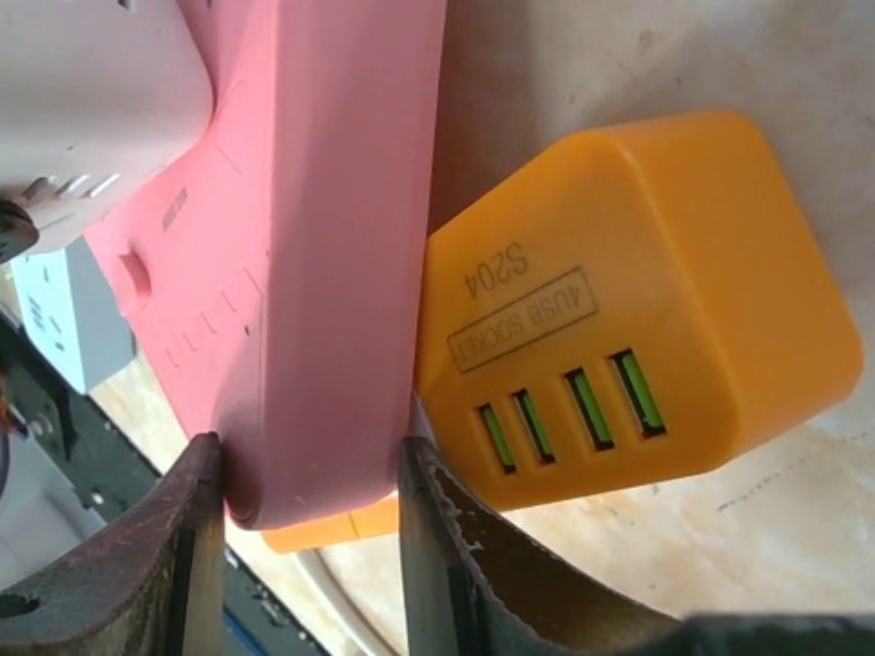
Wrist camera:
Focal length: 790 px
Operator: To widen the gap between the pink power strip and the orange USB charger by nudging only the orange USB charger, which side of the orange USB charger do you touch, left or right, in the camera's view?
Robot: left
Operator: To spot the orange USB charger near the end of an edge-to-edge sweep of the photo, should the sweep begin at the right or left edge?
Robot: left
